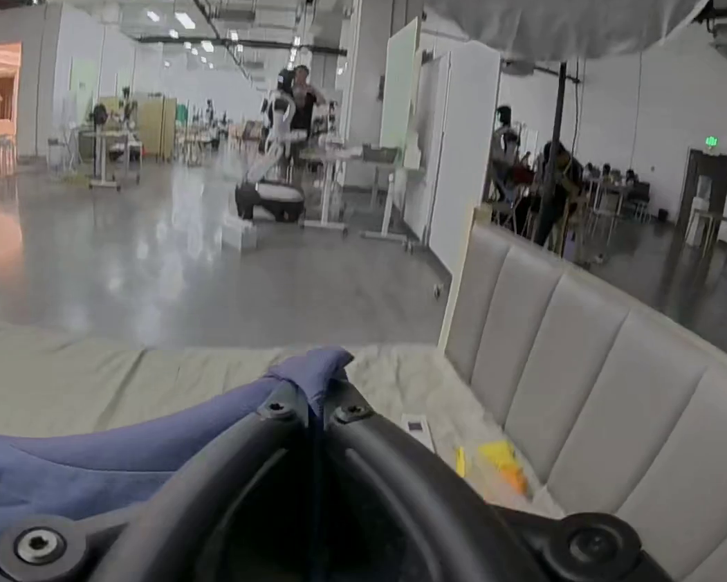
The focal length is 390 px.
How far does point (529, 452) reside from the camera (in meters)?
0.691

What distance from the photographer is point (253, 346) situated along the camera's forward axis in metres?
1.816

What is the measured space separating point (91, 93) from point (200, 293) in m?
5.951

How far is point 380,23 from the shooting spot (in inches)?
186.19

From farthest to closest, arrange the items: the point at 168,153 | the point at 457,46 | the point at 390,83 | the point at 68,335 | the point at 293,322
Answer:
the point at 168,153 → the point at 390,83 → the point at 457,46 → the point at 293,322 → the point at 68,335

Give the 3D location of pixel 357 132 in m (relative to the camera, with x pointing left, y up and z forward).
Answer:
(0.059, 2.180, 5.126)

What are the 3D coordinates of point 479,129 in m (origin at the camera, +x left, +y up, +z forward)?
(-0.830, 1.085, 2.505)

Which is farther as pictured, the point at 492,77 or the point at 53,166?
the point at 53,166

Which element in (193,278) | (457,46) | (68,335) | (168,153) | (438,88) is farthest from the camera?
(168,153)

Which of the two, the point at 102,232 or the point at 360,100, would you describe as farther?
the point at 360,100

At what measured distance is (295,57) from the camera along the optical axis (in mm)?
5954

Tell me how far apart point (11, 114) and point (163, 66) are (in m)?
2.998

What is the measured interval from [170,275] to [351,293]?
1200 millimetres

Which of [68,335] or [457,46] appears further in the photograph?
[457,46]

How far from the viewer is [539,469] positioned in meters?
0.653

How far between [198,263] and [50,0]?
6.586 m

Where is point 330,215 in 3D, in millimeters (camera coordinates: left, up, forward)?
(344, 786, 4043)

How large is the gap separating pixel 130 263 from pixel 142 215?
1349 mm

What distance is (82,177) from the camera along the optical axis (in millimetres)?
4671

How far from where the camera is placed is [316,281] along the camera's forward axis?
2.621m

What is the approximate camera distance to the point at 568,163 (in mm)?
3458

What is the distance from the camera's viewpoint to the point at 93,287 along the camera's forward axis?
202.8 cm

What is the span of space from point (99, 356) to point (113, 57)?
7268 millimetres
